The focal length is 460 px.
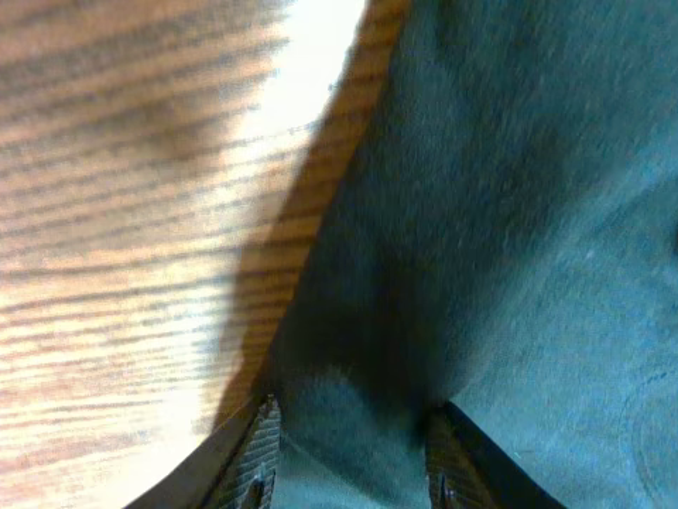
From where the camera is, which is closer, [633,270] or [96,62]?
[96,62]

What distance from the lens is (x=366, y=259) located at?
0.421 feet

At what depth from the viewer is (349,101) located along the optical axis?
117 mm

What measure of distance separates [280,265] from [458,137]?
63 millimetres

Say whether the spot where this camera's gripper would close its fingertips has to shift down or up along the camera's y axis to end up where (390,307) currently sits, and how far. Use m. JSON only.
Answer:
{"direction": "up", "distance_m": 0.019}

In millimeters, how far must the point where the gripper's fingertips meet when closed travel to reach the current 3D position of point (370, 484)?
70

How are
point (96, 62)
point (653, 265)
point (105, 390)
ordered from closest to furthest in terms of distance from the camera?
point (96, 62)
point (653, 265)
point (105, 390)

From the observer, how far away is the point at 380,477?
0.15 metres

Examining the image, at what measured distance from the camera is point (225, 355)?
15.3cm

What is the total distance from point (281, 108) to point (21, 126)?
0.198 feet

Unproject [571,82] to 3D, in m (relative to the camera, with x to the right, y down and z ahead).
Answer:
(0.054, -0.040, 0.105)

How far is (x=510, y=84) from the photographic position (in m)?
0.11

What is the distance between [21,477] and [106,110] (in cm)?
14.1

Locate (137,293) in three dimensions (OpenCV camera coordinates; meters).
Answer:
(-0.059, 0.011, 0.136)

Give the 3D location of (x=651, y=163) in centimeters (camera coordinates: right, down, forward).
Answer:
(7.9, -2.3, 11.1)

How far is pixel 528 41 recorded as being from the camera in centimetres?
10.2

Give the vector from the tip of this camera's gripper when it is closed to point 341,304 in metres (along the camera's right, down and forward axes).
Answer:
(-0.002, -0.019, 0.040)

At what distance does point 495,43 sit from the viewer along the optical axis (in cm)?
10.3

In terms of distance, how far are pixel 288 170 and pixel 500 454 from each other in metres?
0.09

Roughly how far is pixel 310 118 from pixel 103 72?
1.89 inches

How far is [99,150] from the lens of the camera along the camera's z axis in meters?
0.11

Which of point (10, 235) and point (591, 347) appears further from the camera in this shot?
point (591, 347)

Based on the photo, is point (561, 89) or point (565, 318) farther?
point (565, 318)

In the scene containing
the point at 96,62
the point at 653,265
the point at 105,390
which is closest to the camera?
the point at 96,62

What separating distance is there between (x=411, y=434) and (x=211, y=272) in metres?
0.08

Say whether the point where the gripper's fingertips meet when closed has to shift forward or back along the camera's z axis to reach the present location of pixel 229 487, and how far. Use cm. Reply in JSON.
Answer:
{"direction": "back", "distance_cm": 3.1}

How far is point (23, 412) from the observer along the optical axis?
0.501 ft
